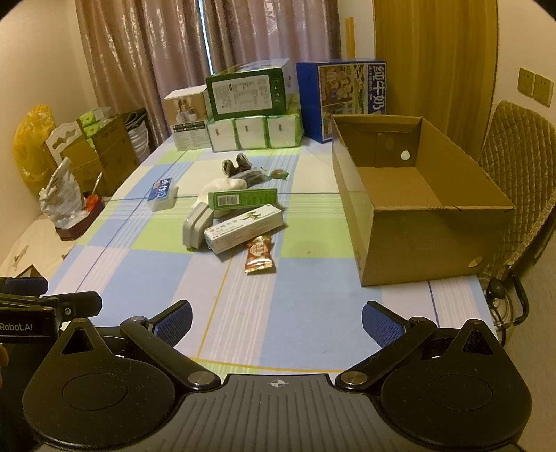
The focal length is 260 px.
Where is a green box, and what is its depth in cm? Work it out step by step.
Pixel: (243, 200)
Endpoints: (208, 201), (276, 196)
Size in pixels = sqrt((276 - 208)^2 + (201 - 196)^2) = 68 px
Actual size: about 12.0 cm
Distance = focal length * actual size / size in pixels = 260 * 12.0 / 68 = 45.9 cm
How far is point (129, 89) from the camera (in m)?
1.459
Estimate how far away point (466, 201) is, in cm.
35.1
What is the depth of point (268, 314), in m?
0.324
